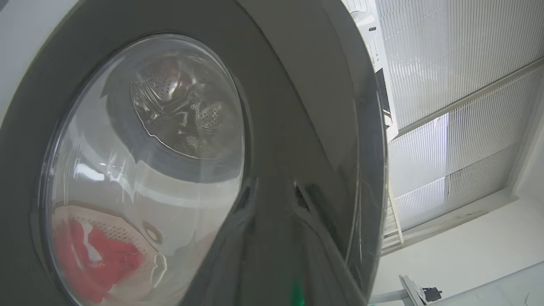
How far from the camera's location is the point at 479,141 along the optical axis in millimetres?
1693
